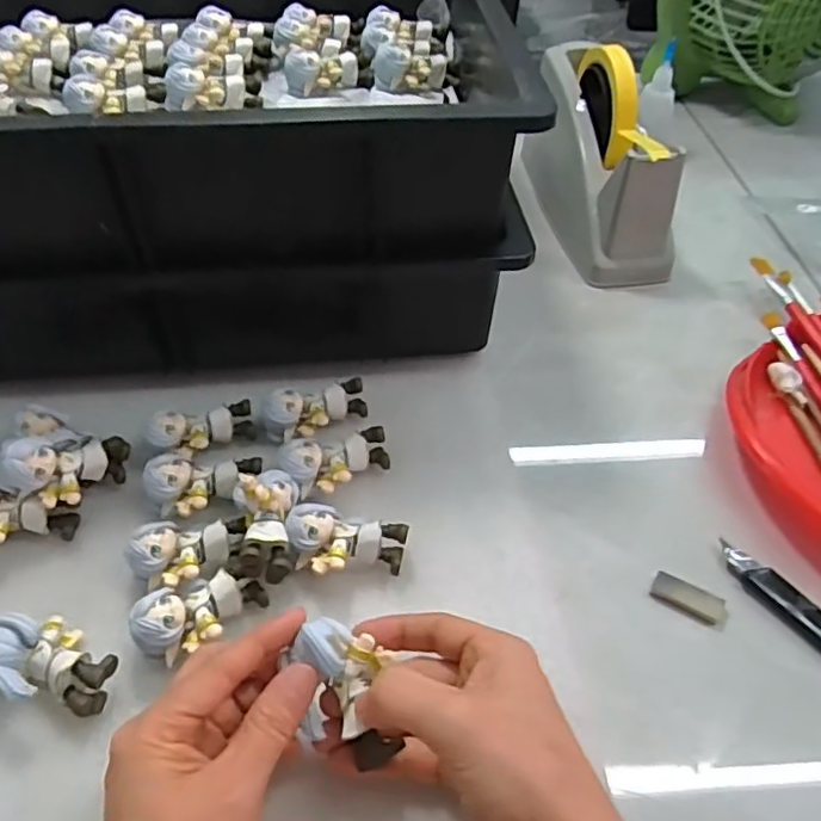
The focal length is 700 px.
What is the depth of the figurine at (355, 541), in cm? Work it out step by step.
Edges: (285, 526), (405, 551)
Real size ≈ 6.4 cm
Apparent size = sqrt((405 - 285)^2 + (551 - 526)^2) = 123 px
Distance from the camera = focal length * real size / apparent size = 700 * 6.4 / 123 = 36.4 cm
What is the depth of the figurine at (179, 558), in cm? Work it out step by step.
Edges: (125, 551), (241, 541)
Real size ≈ 6.0 cm
Apparent size = sqrt((241 - 125)^2 + (551 - 541)^2) = 116 px
Distance from the camera = focal length * real size / apparent size = 700 * 6.0 / 116 = 36.2 cm
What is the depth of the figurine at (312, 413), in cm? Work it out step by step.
Edges: (258, 421), (364, 400)
Real size ≈ 6.6 cm
Apparent size = sqrt((364 - 258)^2 + (421 - 400)^2) = 108 px
Distance from the camera = focal length * real size / apparent size = 700 * 6.6 / 108 = 42.8 cm
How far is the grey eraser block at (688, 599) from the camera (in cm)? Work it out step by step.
Edges: (652, 580), (726, 618)
Real size ≈ 4.3 cm
Apparent size = sqrt((726 - 652)^2 + (618 - 580)^2) = 83 px
Distance from the camera = focal length * real size / apparent size = 700 * 4.3 / 83 = 36.3 cm
